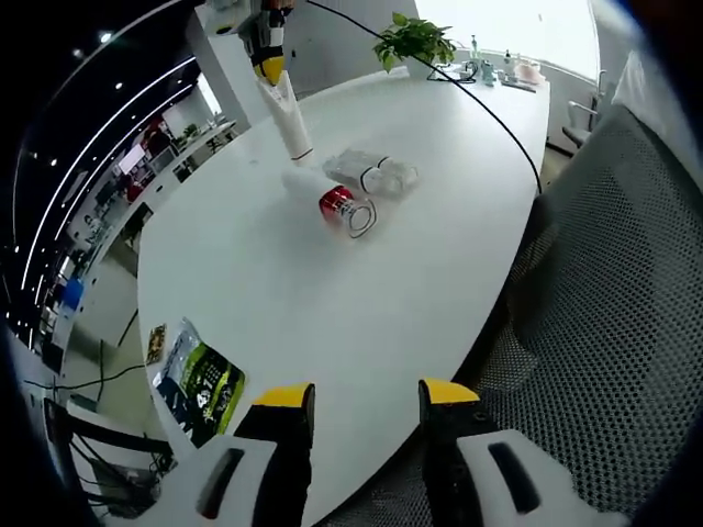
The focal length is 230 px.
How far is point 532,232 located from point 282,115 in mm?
356

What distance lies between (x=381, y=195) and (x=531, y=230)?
18.1 centimetres

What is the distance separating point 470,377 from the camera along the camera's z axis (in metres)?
0.147

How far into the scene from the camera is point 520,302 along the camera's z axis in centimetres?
16.8

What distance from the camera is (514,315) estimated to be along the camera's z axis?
164 mm

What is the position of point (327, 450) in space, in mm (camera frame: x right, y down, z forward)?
(-26, 129, 136)

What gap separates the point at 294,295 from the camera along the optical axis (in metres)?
0.221

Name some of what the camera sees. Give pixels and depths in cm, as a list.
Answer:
- white tube (288,119): 26.7 cm

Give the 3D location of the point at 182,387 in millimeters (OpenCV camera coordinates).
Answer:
(-211, 129, 188)

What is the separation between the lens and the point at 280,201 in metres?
0.329

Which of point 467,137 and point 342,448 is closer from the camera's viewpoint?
point 342,448

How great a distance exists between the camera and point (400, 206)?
0.252 metres

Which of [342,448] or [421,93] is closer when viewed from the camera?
[342,448]

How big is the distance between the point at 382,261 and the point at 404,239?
0.108 ft

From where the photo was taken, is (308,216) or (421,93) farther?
(421,93)

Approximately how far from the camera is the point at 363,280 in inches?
8.29

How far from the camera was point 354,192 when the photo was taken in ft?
0.935

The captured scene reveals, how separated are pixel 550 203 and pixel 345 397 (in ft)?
0.970
